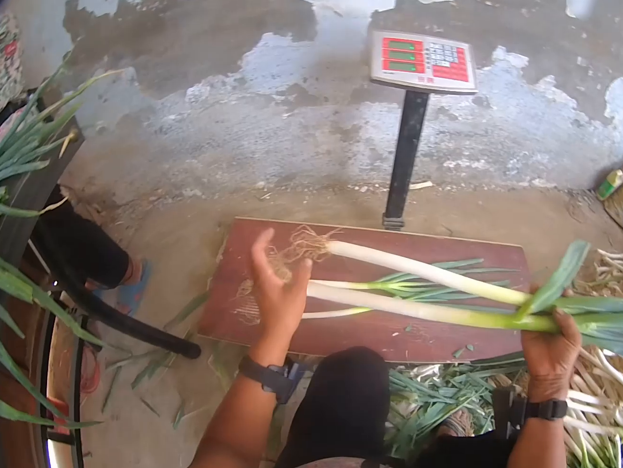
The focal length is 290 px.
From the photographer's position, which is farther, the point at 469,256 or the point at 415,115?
the point at 469,256

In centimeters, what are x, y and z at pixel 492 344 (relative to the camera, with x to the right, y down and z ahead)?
(47.9, 30.7, 64.6)

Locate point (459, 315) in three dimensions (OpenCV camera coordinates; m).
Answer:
(0.182, 0.103, 0.323)

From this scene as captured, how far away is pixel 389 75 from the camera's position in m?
0.523

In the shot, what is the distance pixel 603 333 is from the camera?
226 mm

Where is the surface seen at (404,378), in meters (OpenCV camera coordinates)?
(0.225, 0.375, 0.661)

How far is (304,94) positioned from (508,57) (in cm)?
66.4

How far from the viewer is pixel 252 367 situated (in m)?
0.327

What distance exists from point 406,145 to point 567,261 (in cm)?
50.1

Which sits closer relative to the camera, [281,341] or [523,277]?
[281,341]

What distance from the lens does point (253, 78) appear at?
819mm

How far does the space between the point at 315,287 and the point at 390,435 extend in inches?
18.49

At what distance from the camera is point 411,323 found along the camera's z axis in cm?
69.4

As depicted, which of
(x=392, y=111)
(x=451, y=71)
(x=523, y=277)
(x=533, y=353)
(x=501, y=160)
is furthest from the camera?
(x=501, y=160)

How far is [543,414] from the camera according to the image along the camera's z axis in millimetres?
216

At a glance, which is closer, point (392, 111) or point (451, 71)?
point (451, 71)

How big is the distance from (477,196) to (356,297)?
98.8 cm

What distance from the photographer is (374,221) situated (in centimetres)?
101.8

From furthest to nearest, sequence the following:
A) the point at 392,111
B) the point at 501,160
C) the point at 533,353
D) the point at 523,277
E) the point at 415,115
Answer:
the point at 501,160 > the point at 392,111 > the point at 523,277 > the point at 415,115 > the point at 533,353

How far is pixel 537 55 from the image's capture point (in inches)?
23.84

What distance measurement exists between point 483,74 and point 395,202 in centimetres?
52.7

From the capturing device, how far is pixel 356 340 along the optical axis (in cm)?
67.9

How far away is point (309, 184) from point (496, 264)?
2.486 feet
